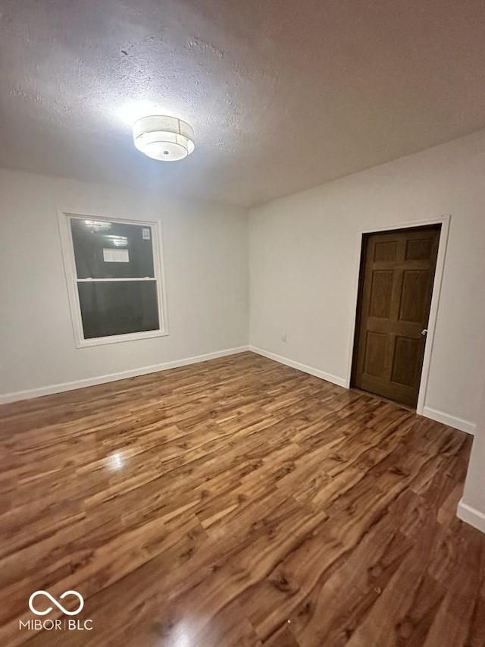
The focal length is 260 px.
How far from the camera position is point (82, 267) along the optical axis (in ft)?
11.5

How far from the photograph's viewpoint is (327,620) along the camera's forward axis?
1.17m

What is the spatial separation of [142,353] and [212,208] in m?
2.62

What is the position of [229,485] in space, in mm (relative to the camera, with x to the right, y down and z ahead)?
(-92, 1191, 1917)

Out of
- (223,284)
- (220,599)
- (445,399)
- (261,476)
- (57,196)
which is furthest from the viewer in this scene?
(223,284)

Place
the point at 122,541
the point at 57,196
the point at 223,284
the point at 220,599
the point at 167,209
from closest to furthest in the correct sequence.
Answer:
the point at 220,599 → the point at 122,541 → the point at 57,196 → the point at 167,209 → the point at 223,284

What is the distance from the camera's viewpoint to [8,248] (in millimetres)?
2984

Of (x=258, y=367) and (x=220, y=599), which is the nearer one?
(x=220, y=599)

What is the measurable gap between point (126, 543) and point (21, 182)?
12.2 feet

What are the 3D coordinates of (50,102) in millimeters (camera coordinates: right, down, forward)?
(-1318, -1513, 1791)

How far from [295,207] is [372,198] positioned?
3.89 feet

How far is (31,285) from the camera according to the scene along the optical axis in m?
3.15

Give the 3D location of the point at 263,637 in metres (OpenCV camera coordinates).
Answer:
(0.09, 1.33, 1.11)

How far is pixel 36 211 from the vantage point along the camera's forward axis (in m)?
3.09

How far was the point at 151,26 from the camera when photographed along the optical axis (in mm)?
1248

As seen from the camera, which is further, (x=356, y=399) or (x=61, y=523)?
(x=356, y=399)

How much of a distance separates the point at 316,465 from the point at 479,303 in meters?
2.04

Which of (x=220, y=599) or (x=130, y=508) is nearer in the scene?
(x=220, y=599)

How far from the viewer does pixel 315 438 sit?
248cm

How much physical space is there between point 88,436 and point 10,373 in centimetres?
153

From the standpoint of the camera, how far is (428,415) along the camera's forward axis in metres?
2.77

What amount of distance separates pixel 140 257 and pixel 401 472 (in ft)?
13.0

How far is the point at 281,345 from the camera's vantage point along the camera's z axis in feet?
14.8
